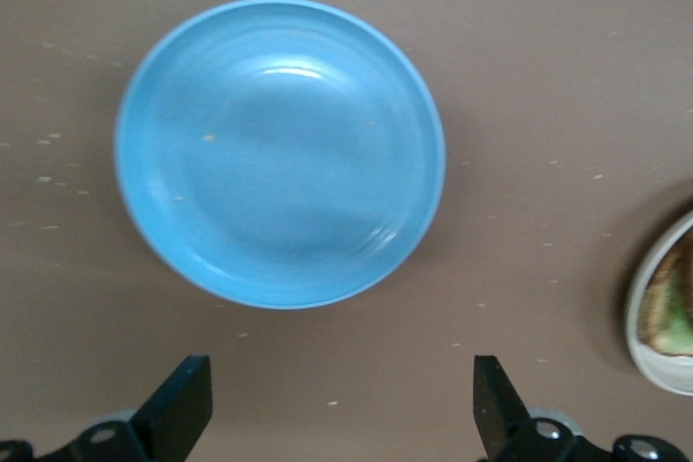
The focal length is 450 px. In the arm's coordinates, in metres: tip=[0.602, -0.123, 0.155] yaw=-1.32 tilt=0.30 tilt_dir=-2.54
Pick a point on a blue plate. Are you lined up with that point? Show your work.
Blue plate: at (279, 151)
Spot straight below the gripper: (332, 207)
Offset right in the picture ≈ -0.033 m
Offset up in the picture ≈ 0.041 m
Picture right, in the arm's axes = (cos(yaw), sin(yaw)) = (cos(-1.32), sin(-1.32)) = (0.248, -0.969)
Picture up, in the arm's axes = (-sin(yaw), cos(yaw)) = (0.969, 0.248)
Move = offset right × picture right + offset up × picture up = -0.033 × (0.248, -0.969) + 0.041 × (0.969, 0.248) = (0.032, 0.042) m
Target = tip + move = (0.602, -0.123) + (0.032, 0.042) = (0.634, -0.081) m
Length of the move = √(0.032² + 0.042²) = 0.053 m
Lined up (within 0.02 m)? 0.053 ≥ 0.02, so no
